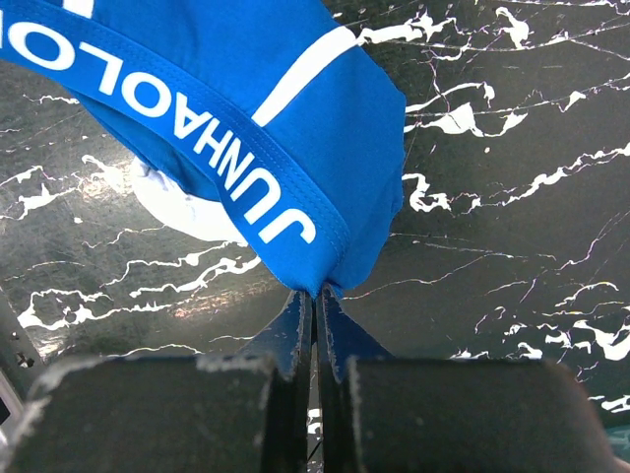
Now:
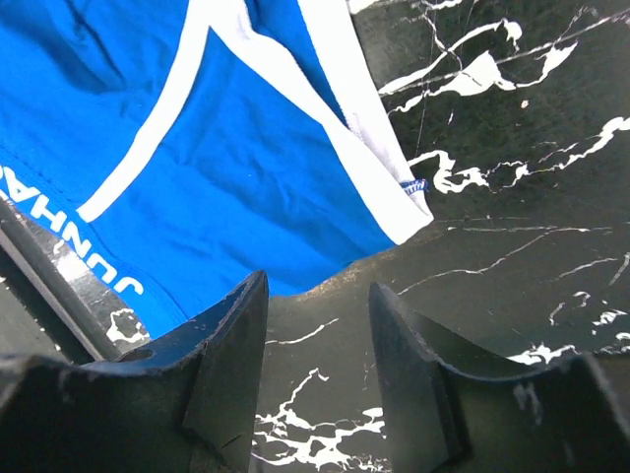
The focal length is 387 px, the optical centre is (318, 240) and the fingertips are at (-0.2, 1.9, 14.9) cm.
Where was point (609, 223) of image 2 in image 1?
[527, 253]
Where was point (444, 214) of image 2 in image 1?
[413, 229]
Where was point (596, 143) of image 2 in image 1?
[528, 190]
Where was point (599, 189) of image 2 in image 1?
[525, 226]
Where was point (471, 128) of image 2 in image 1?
[446, 160]
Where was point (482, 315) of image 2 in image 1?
[426, 322]
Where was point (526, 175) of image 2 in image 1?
[478, 206]
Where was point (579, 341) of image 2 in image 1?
[492, 348]
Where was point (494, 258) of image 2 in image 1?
[443, 272]
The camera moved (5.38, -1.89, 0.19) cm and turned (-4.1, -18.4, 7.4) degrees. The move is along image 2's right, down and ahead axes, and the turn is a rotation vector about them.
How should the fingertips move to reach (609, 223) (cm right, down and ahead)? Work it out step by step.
Match in image 1: (527, 253)
Lens distortion: small
Without the rotation = (527, 253) rotated by (4.1, 18.4, -7.4) degrees = (728, 180)
Shift in x = 728 - 609 = 119 px
Pixels from centre = 728 - 318 = 410 px
Depth = (focal length * move right - pixels from centre * move ahead) / shift = (387 * 5.38 - 410 * 0.19) / 119 = (2082.06 - 77.9) / 119 = 2004.16 / 119 = 16.8 cm
Right of the camera ~ 12.8 cm
Down from the camera ~ -0.8 cm
From the fingertips = (right, down, depth) - fingertips = (12.8, -0.8, 16.8) - (-0.2, 1.9, 14.9) = (13.0, -2.7, 1.9) cm
Between the fingers? no
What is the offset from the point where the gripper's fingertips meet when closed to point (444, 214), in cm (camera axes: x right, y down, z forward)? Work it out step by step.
Match in image 1: (413, 229)
Lens distortion: small
Without the rotation = (413, 229) rotated by (4.1, 18.4, -7.4) degrees = (558, 174)
Shift in x = 558 - 444 = 114 px
Pixels from centre = 558 - 318 = 240 px
Depth = (focal length * move right - pixels from centre * move ahead) / shift = (387 * 5.38 - 240 * 0.19) / 114 = (2082.06 - 45.6) / 114 = 2036.46 / 114 = 17.9 cm
Right of the camera = (x - centre x) * depth / focal length = (444 - 318) * 17.9 / 387 = 5.8 cm
Down from the camera = (y - centre y) * depth / focal length = (214 - 240) * 17.9 / 387 = -1.2 cm
From the fingertips = (right, down, depth) - fingertips = (5.8, -1.2, 17.9) - (-0.2, 1.9, 14.9) = (6.0, -3.1, 3.0) cm
Between the fingers? no
